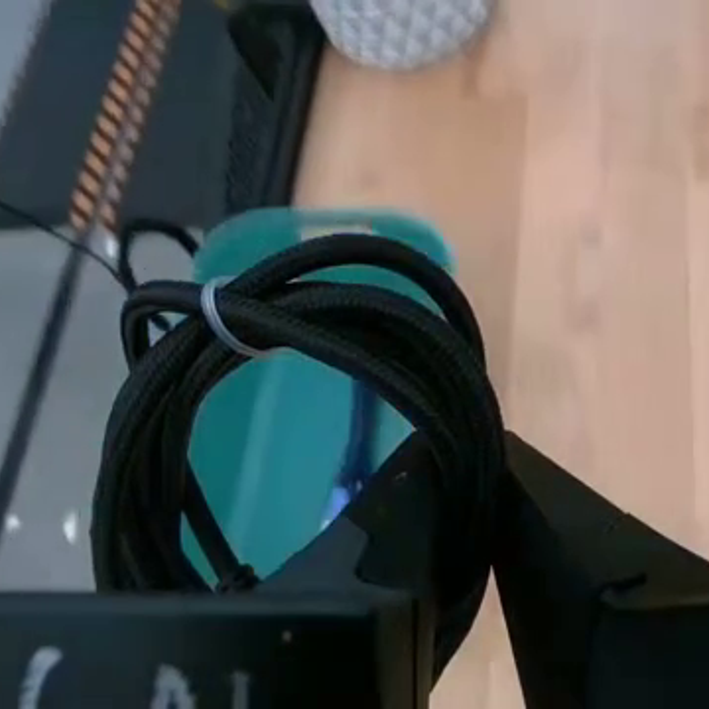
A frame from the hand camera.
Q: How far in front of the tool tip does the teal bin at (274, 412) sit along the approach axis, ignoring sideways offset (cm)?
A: The forward distance from the fingertips along the tool axis to the teal bin at (274, 412) is 25.3 cm.
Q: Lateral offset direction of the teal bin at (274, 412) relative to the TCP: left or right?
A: The side of the gripper that the teal bin at (274, 412) is on is the left.
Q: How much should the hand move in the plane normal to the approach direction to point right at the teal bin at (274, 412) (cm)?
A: The in-plane displacement from the gripper axis to the teal bin at (274, 412) amounts to 8.7 cm left and 10.5 cm down.
